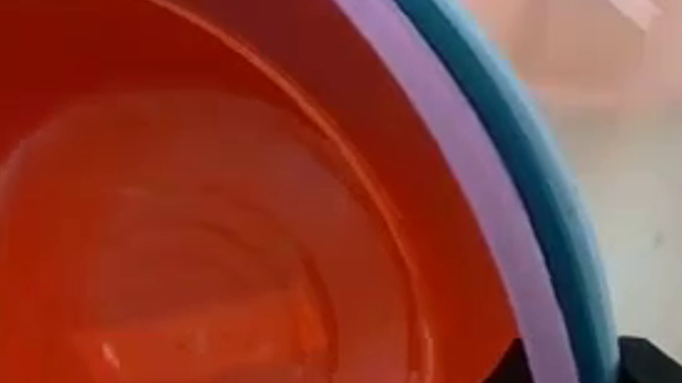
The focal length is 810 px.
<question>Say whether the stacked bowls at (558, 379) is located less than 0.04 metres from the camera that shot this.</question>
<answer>no</answer>
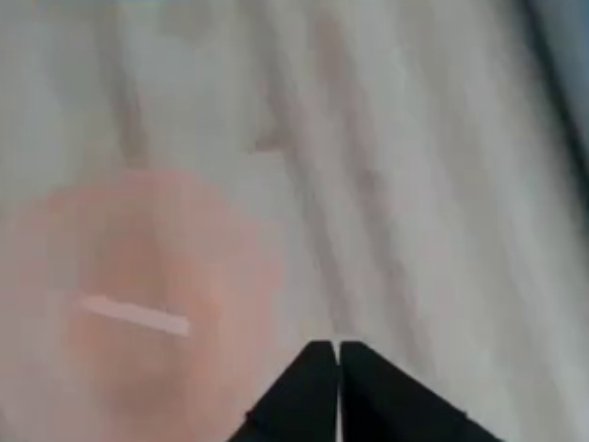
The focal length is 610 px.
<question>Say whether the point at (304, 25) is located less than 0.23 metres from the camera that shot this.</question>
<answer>no</answer>
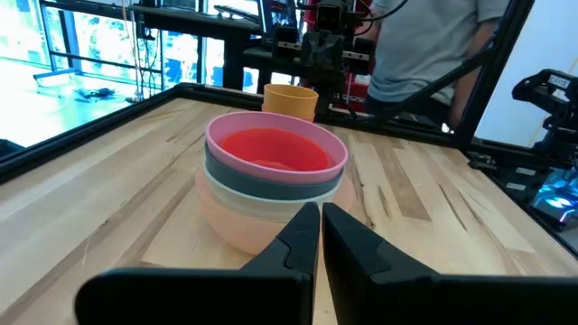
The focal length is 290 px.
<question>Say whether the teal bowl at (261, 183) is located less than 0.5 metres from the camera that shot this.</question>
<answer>yes</answer>
